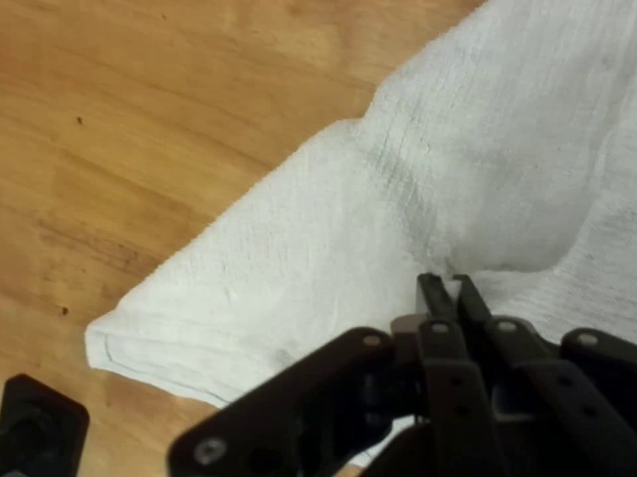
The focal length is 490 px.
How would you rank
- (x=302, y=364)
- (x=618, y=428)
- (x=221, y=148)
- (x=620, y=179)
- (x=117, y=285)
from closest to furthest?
1. (x=618, y=428)
2. (x=302, y=364)
3. (x=620, y=179)
4. (x=221, y=148)
5. (x=117, y=285)

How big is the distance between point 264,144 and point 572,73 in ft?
0.624

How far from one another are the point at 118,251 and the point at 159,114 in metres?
0.100

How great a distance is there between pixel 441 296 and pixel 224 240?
0.278 ft

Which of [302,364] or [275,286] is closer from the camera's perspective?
[302,364]

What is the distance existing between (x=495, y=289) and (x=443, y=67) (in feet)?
0.257

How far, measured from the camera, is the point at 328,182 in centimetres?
17.5

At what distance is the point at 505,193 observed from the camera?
163 mm

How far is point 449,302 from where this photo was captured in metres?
0.145

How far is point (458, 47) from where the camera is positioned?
15.8 cm

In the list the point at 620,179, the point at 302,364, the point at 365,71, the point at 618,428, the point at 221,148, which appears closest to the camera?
the point at 618,428

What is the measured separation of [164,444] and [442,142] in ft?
1.061

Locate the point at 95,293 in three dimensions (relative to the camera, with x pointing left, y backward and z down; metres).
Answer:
(0.160, -0.366, 0.040)

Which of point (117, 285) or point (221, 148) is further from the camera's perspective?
point (117, 285)

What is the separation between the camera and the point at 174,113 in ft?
1.051

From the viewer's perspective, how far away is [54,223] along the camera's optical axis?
0.365 m

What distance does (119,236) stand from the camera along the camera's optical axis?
349 mm

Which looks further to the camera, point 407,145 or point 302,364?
point 407,145

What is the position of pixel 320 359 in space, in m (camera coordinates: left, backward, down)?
(-0.001, -0.113, 0.028)

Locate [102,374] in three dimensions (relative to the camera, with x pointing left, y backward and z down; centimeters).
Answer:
(16.1, -38.0, 10.3)

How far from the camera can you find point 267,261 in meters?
0.183

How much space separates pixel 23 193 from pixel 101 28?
131 millimetres

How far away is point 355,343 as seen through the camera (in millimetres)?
118
